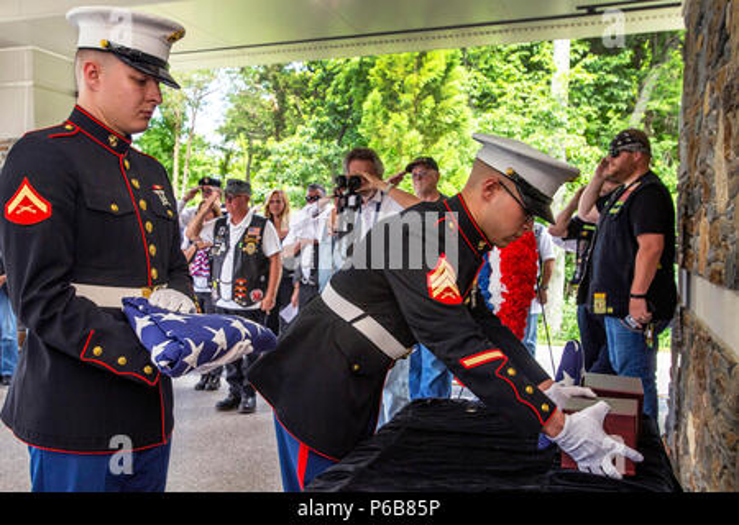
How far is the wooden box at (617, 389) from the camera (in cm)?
176.4
